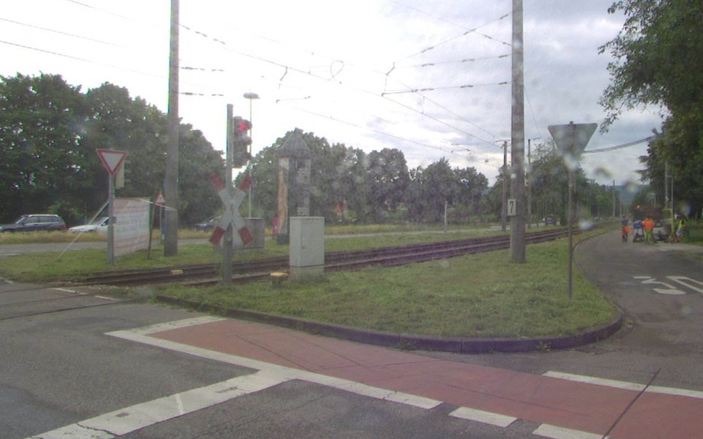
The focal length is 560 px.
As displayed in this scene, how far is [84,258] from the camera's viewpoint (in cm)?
1835

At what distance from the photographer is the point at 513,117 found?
57.3 ft

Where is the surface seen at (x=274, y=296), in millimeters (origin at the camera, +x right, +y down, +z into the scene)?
(-1236, 1229, 9492)

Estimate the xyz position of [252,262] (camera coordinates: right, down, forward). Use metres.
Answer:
(-3.31, 1.41, 19.77)

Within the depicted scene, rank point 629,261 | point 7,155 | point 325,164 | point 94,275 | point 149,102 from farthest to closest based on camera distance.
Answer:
1. point 325,164
2. point 149,102
3. point 7,155
4. point 629,261
5. point 94,275

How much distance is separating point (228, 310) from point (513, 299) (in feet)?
14.9

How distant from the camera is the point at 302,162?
26434 mm

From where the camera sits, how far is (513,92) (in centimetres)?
1740

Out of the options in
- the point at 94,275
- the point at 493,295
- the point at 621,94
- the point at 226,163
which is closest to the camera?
the point at 493,295

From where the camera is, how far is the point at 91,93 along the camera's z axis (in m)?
56.8

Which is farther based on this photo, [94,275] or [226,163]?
[226,163]

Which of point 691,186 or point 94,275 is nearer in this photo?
point 94,275

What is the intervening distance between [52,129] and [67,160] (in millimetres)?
2763

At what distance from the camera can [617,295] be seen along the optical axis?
1117 centimetres

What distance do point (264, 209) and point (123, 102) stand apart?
2254cm

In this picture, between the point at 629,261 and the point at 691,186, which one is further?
the point at 691,186

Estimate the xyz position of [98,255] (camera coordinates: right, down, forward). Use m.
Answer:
(-8.08, 1.12, 19.30)

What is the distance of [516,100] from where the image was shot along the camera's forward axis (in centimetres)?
1736

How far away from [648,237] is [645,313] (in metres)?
26.5

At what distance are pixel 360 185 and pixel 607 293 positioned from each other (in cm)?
6820

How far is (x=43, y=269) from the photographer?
15590 mm

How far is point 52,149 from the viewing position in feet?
167

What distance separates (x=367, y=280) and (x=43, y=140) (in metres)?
47.4
